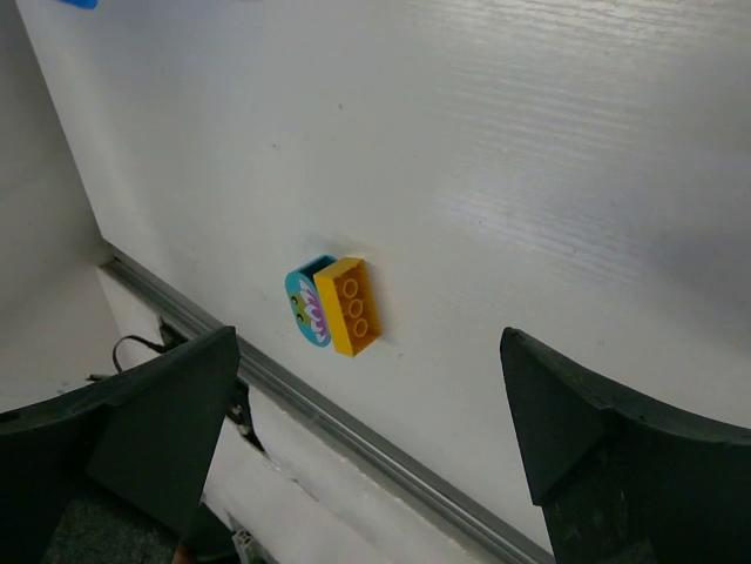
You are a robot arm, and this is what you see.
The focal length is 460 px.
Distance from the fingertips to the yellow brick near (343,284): 168 mm.
